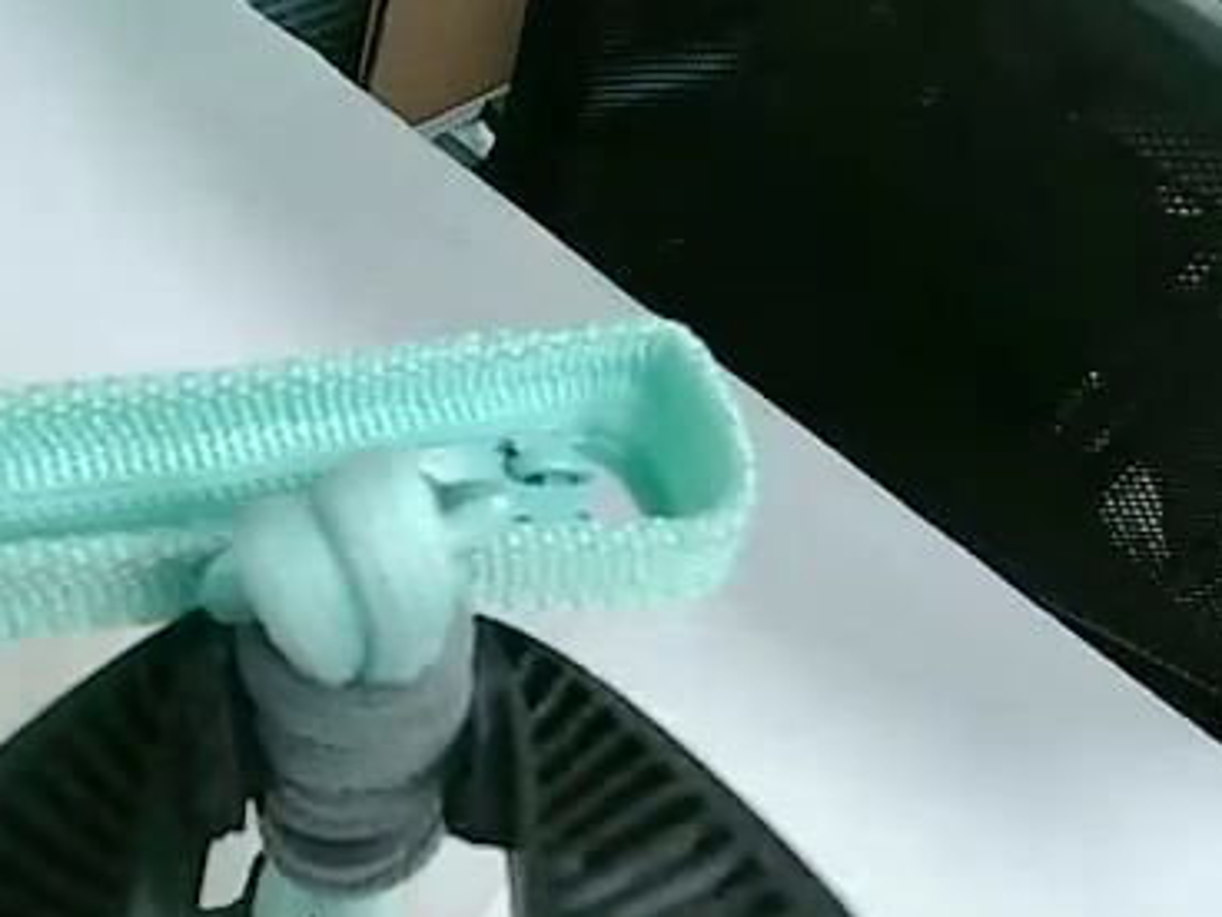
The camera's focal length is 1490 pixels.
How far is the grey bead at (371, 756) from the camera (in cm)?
11.8
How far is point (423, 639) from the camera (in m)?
0.120
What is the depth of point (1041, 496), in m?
0.527
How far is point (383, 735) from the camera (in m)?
0.121
